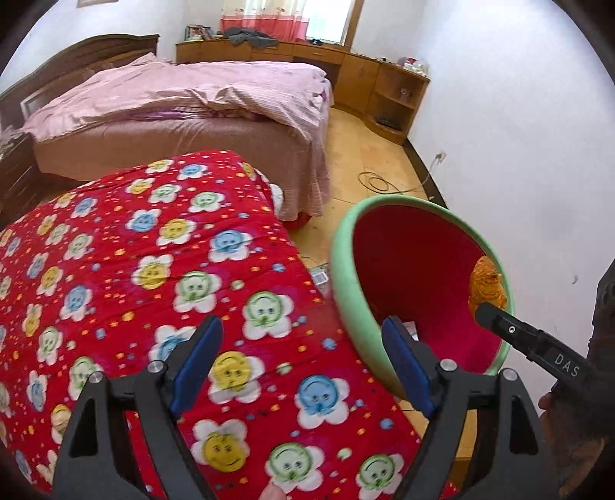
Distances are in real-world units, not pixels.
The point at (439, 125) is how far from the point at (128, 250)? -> 197.8 cm
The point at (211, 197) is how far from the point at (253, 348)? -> 17.2 cm
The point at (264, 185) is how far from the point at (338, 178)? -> 109.7 cm
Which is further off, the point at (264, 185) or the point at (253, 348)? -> the point at (264, 185)
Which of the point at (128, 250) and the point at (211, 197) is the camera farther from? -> the point at (211, 197)
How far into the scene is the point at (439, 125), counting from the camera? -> 139.8 cm
